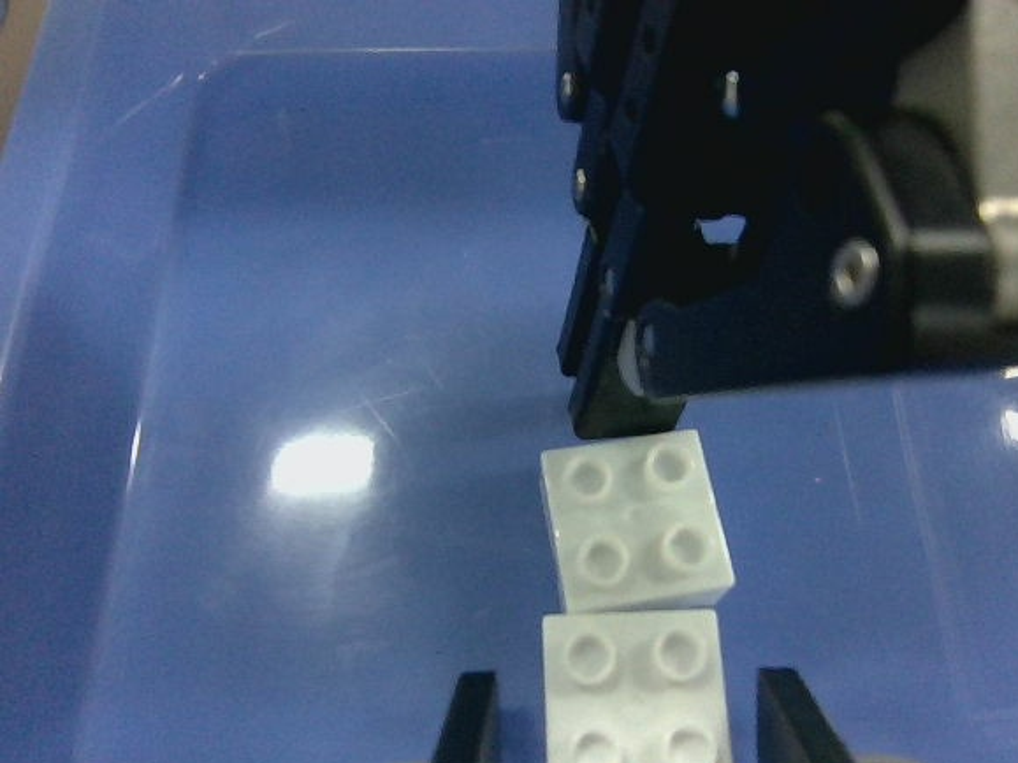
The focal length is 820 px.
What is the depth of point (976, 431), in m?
0.18
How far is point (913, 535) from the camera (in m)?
0.18
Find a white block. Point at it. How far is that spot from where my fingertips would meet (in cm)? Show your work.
Where the fingertips would meet: pixel (626, 716), depth ≈ 16.0 cm
White block: pixel (639, 737), depth ≈ 14.0 cm
Forward = object depth − fingertip depth = 14.0 − 16.0 = -2.0 cm
Right of the fingertips ≈ 0.1 cm
Down from the fingertips ≈ -0.4 cm
Straight-line distance = √(forward² + right² + down²) = √((-2.0)² + 0.1² + (-0.4)²) = 2.0 cm
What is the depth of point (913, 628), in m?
0.17
